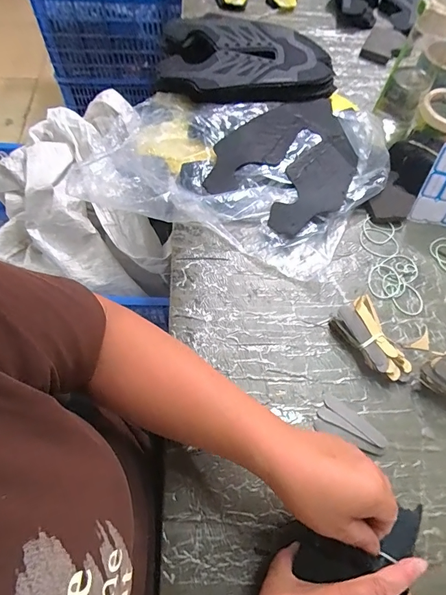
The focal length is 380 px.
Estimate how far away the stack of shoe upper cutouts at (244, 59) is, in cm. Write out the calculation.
Edge pixels: (157, 66), (334, 76)
Real size: about 32.4 cm
Size in pixels = sqrt((334 - 157)^2 + (76 - 66)^2) = 177 px
Depth = focal length * real size / size in pixels = 380 * 32.4 / 177 = 69.6 cm
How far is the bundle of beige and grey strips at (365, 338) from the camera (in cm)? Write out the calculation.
Edge pixels: (341, 306), (408, 376)
Real size: about 12.2 cm
Size in pixels = sqrt((408 - 341)^2 + (376 - 306)^2) = 97 px
Depth = focal length * real size / size in pixels = 380 * 12.2 / 97 = 47.8 cm
